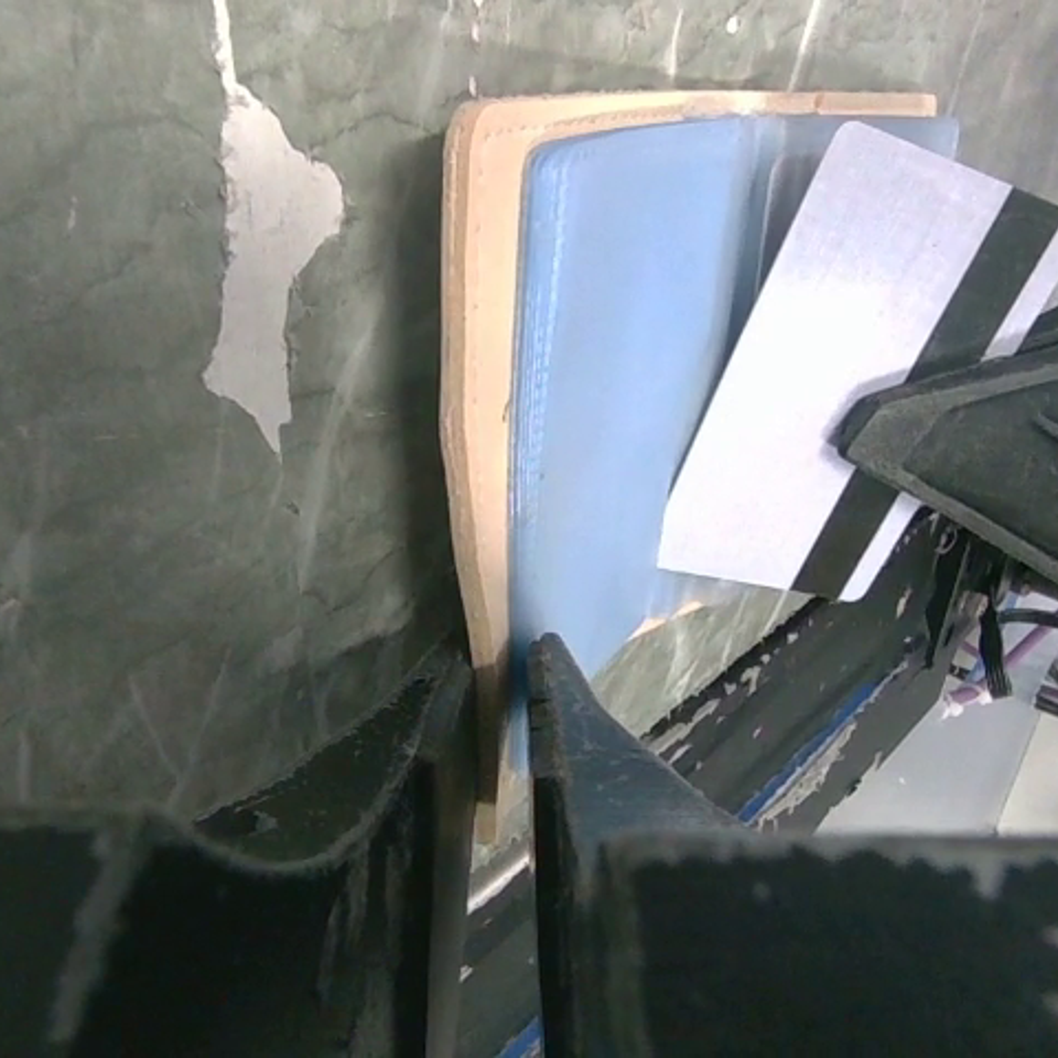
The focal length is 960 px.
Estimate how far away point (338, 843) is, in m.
0.070
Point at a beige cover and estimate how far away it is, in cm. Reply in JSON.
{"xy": [501, 126], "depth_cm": 10.8}
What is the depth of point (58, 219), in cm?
8.8
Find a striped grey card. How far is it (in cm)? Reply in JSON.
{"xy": [924, 254], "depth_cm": 16.6}
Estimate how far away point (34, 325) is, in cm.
9.0
